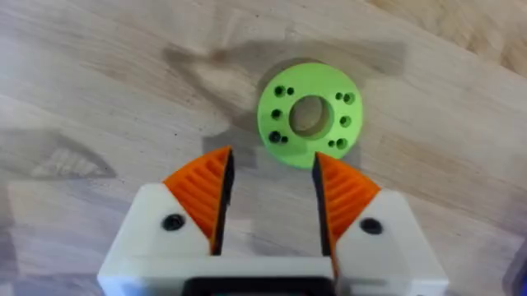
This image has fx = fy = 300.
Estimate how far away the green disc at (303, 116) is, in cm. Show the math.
Real size ~ 8.8 cm
Edge pixels: (259, 131), (360, 97)
Size in the image = sqrt((360 - 259)**2 + (131 - 97)**2) = 107 px
Depth = focal length * real size / size in the image = 300 * 8.8 / 107 = 24.7 cm
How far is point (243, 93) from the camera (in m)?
0.263
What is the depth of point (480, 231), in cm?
30.5
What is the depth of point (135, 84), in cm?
25.6
